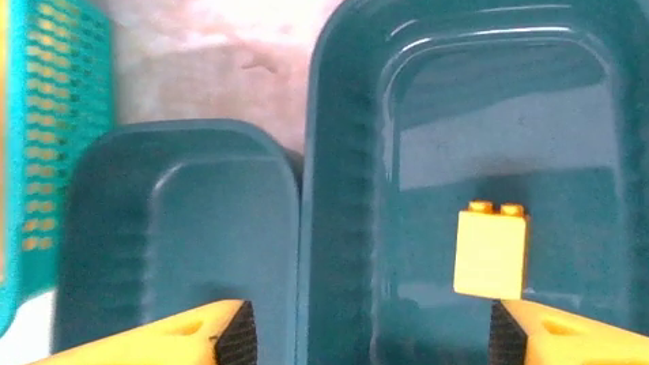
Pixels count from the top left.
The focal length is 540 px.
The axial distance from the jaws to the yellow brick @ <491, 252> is 0.137 metres.
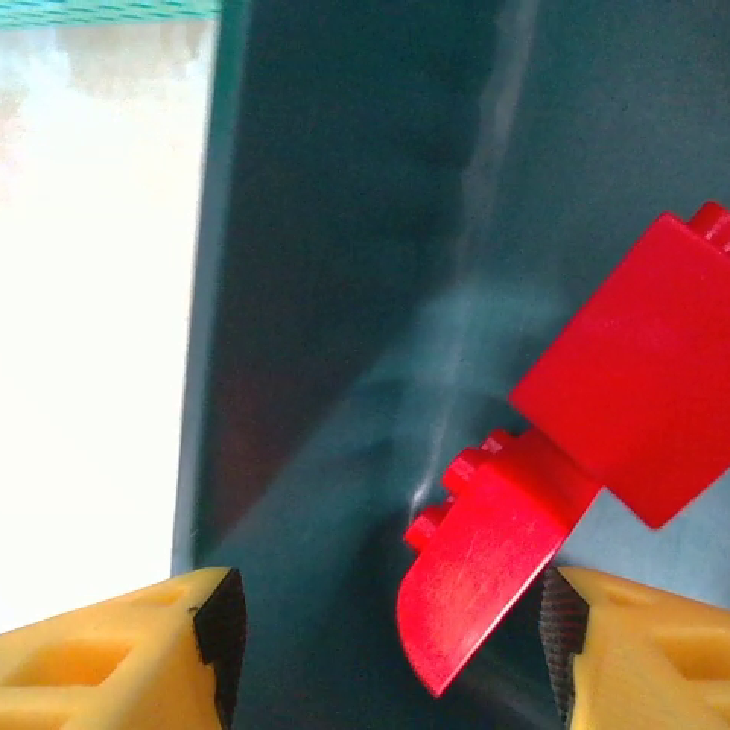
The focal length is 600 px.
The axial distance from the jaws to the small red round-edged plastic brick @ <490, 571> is 0.012 metres.
